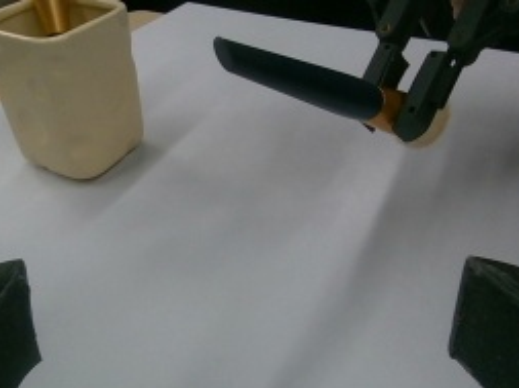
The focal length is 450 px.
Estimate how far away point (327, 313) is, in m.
0.246
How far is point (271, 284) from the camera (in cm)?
26.2
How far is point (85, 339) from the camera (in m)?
0.239
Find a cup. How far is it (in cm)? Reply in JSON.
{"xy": [62, 74], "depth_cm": 27.5}
